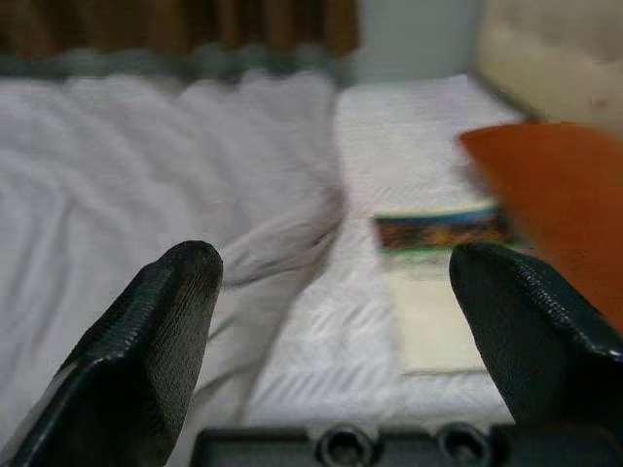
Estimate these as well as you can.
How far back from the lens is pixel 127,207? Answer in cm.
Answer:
Roughly 59.4 cm.
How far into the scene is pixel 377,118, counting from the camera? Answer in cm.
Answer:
89.7 cm from the camera.
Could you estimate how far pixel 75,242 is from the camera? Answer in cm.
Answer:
It's about 53.1 cm away.
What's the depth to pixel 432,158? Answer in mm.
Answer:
Somewhere near 747 mm.
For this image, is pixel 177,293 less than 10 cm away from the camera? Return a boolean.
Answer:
true
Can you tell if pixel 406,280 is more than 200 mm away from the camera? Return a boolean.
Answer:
true
